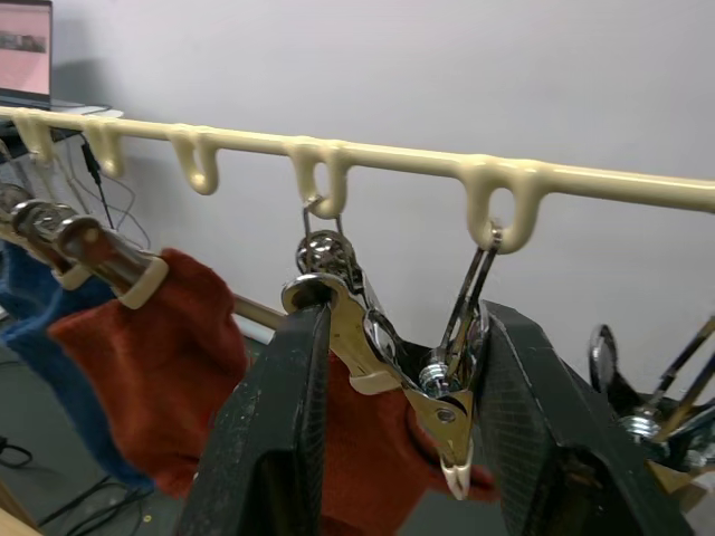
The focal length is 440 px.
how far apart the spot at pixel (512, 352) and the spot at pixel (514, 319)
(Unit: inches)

approx. 0.4 in

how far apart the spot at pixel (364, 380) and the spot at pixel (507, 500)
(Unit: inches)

approx. 1.9 in

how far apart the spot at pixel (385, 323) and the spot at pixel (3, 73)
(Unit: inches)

approx. 48.5 in

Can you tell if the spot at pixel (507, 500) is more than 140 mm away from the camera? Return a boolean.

false

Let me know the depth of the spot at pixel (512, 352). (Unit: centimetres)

approx. 7.7 cm

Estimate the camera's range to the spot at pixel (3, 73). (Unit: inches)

approx. 37.2 in

